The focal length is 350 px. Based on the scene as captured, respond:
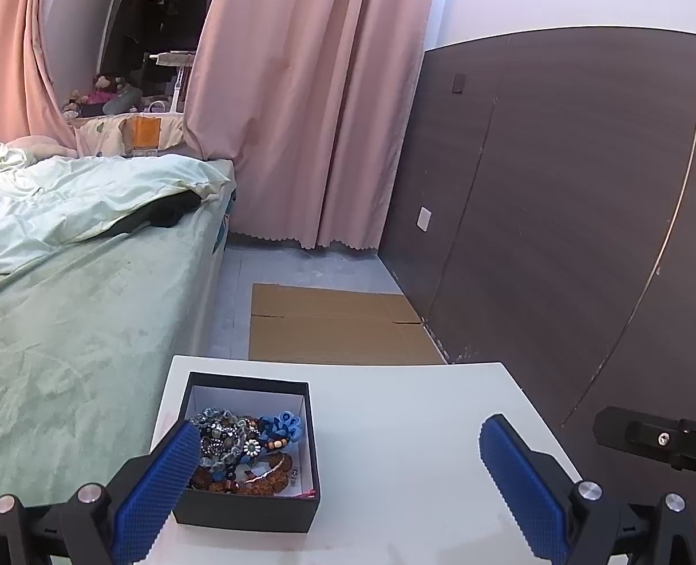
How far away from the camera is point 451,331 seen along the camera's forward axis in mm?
1229

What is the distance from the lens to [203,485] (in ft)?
0.709

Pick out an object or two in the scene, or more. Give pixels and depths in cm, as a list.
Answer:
- tabletop (427, 498): 26.8 cm
- black box (249, 518): 20.0 cm

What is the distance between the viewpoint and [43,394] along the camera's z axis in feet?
0.832

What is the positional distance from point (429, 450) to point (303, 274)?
4.497 feet

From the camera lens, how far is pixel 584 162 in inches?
27.41

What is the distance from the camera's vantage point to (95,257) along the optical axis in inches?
20.91

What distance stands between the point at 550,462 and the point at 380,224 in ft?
5.999

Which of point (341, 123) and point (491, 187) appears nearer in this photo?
point (491, 187)

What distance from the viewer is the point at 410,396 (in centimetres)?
39.0

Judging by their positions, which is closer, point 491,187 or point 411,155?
point 491,187

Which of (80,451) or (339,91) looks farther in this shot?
(339,91)

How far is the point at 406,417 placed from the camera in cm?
35.9

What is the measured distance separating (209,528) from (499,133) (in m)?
1.234

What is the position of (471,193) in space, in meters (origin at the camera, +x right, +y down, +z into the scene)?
(0.438, -0.326, 1.178)

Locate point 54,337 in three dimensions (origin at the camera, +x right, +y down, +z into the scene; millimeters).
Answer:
(-379, 59, 333)

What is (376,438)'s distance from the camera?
326mm

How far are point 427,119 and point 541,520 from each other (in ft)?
5.597
